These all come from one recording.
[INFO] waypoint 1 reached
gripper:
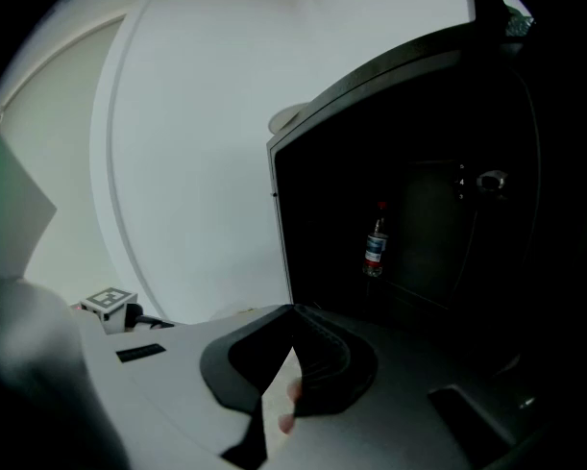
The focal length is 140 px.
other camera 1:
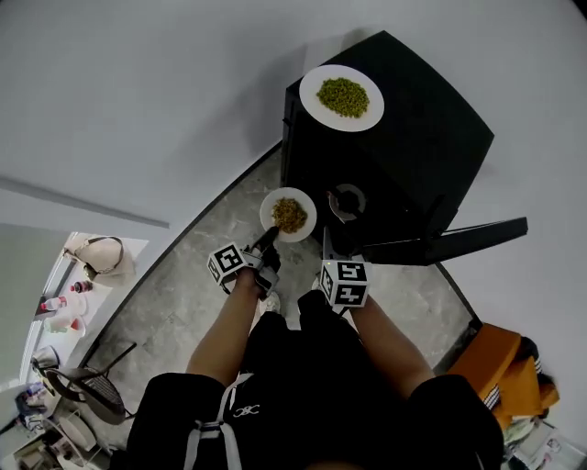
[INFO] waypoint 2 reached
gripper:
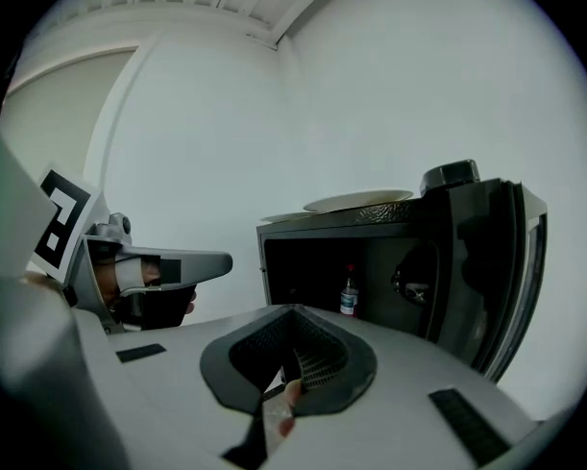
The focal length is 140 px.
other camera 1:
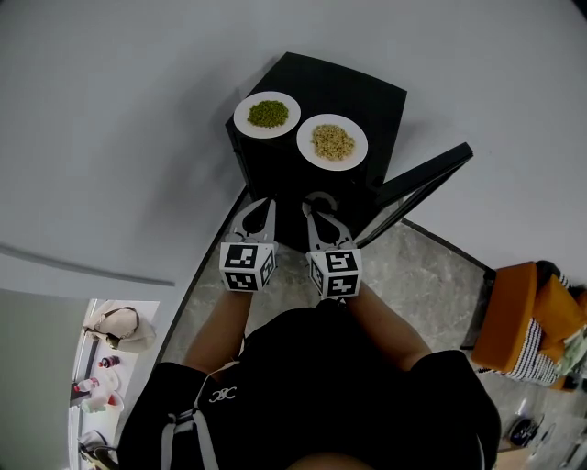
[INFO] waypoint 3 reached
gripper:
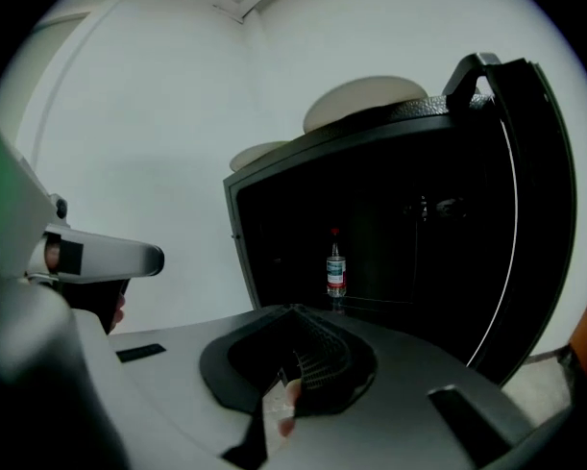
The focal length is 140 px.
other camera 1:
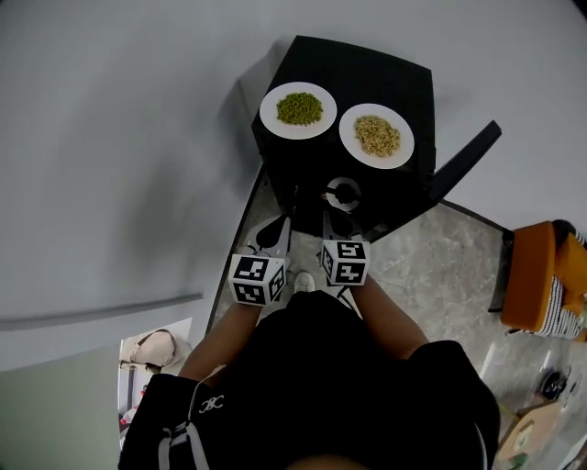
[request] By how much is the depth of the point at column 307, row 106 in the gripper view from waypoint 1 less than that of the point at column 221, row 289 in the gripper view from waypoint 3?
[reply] 35.5 cm
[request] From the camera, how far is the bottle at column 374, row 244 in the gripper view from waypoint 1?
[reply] 38.2 cm
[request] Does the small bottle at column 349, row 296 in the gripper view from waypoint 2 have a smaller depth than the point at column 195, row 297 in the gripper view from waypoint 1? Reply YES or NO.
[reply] YES
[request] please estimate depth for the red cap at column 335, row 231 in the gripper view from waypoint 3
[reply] 43.3 cm
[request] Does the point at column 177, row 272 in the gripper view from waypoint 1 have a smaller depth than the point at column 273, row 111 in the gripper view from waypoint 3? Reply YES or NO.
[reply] YES
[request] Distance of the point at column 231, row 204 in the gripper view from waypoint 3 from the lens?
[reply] 24.5 cm
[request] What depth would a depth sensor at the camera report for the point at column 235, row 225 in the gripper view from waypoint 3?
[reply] 25.1 cm
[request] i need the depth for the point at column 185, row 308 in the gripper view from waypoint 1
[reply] 51.9 cm
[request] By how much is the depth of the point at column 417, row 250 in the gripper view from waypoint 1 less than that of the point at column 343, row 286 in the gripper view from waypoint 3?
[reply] 11.9 cm
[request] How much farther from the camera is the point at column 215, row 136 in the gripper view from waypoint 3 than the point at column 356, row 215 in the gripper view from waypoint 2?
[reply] 32.2 cm
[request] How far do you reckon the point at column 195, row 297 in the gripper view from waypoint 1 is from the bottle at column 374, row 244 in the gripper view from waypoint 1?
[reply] 71.3 cm
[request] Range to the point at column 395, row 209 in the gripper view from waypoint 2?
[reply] 12.0 cm
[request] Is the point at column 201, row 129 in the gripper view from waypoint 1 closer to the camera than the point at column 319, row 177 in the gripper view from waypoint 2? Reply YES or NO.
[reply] YES
